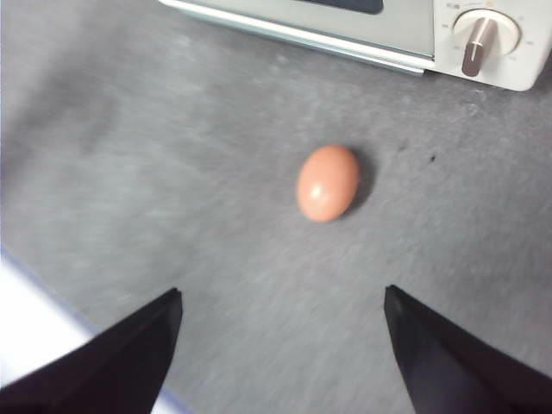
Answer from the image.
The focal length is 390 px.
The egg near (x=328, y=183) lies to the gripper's right.
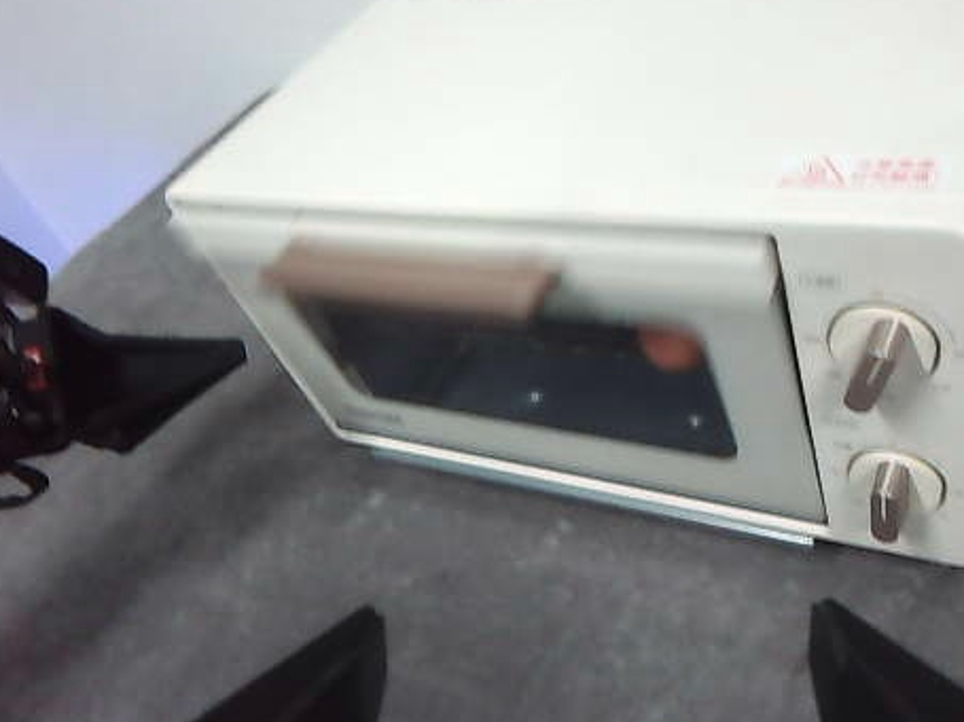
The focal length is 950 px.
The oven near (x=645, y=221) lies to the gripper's right.
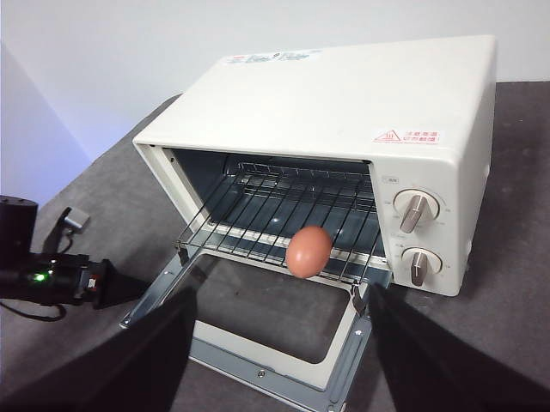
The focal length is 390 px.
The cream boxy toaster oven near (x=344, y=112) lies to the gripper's right.
